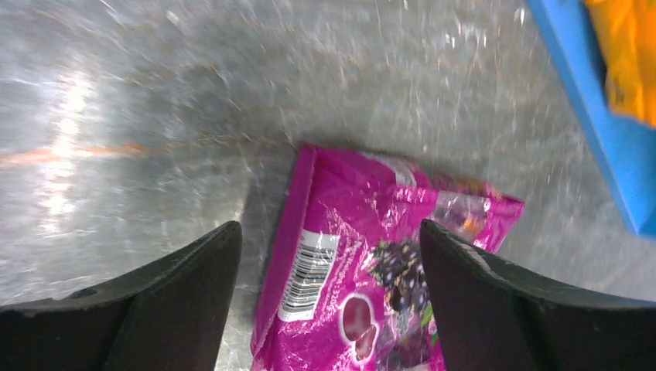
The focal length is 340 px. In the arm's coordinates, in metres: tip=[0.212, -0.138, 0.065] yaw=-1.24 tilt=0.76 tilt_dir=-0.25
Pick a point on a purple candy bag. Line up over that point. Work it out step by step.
Purple candy bag: at (345, 313)
Spot straight below the gripper: (321, 222)
Error right in the picture ≈ 0.014 m
Error up in the picture ≈ -0.055 m
Picture right, in the arm's axes = (cos(yaw), sin(yaw)) = (cos(-1.24), sin(-1.24)) = (0.325, -0.946)
Picture up, in the arm's axes = (-sin(yaw), cos(yaw)) = (0.946, 0.325)
Move = error right * picture right + error up * picture up = 0.014 * (0.325, -0.946) + (-0.055) * (0.946, 0.325) = (-0.047, -0.031) m
Goal = tip + move = (0.212, -0.138) + (-0.047, -0.031) = (0.165, -0.169) m
Distance to move = sqrt((-0.047)^2 + (-0.031)^2) = 0.056 m
Already lined up (within 0.02 m)? 0.056 >= 0.02, so no
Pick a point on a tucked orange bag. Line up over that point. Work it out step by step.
Tucked orange bag: at (623, 17)
Spot straight below the gripper: (321, 222)
Error right in the picture ≈ 0.242 m
Error up in the picture ≈ 0.110 m
Picture right, in the arm's axes = (cos(yaw), sin(yaw)) = (cos(-1.24), sin(-1.24)) = (0.325, -0.946)
Picture up, in the arm's axes = (-sin(yaw), cos(yaw)) = (0.946, 0.325)
Move = error right * picture right + error up * picture up = 0.242 * (0.325, -0.946) + 0.110 * (0.946, 0.325) = (0.183, -0.193) m
Goal = tip + move = (0.212, -0.138) + (0.183, -0.193) = (0.395, -0.331) m
Distance to move = sqrt(0.183^2 + (-0.193)^2) = 0.266 m
Already lined up (within 0.02 m)? 0.266 >= 0.02, so no
